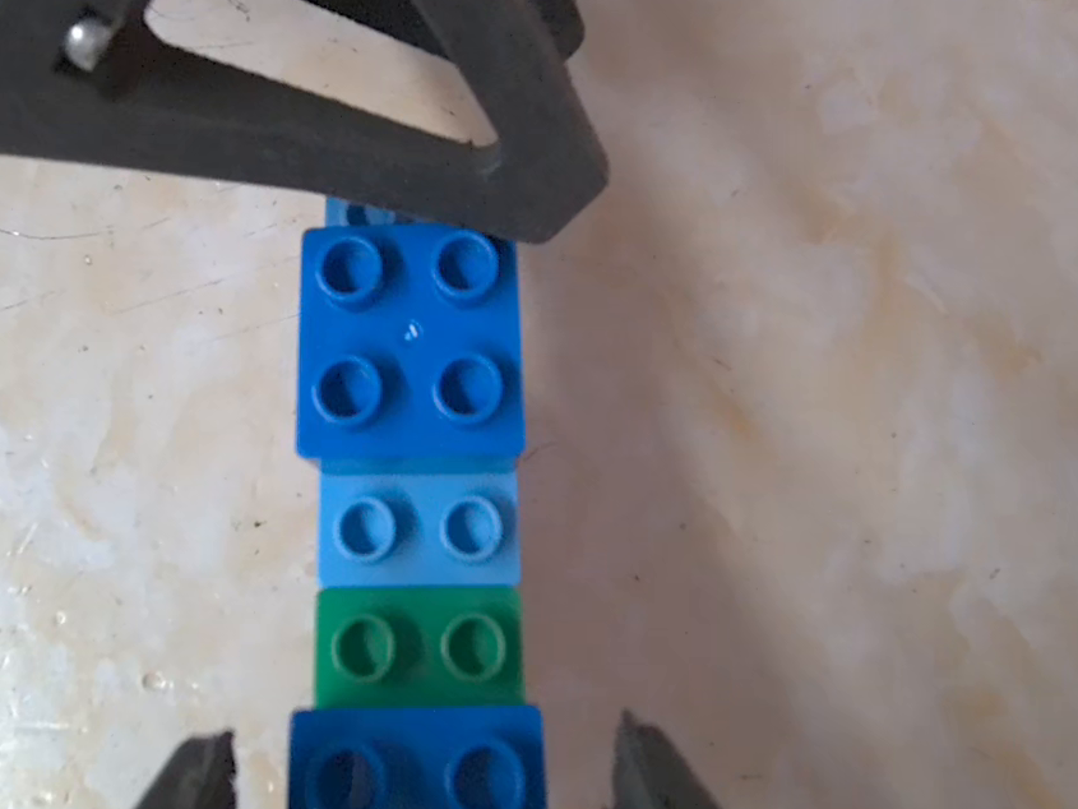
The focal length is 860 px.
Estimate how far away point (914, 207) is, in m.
0.234
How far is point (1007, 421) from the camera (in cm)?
21.6
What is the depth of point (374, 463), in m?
0.118
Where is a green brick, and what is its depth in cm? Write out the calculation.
Pixel: (407, 643)
Opposite edges: (317, 648), (520, 645)
Size in the image = sqrt((520 - 317)^2 + (648 - 645)^2) = 203 px
Actual size: about 2.6 cm
Depth = focal length * actual size / size in the image = 860 * 2.6 / 203 = 11.0 cm
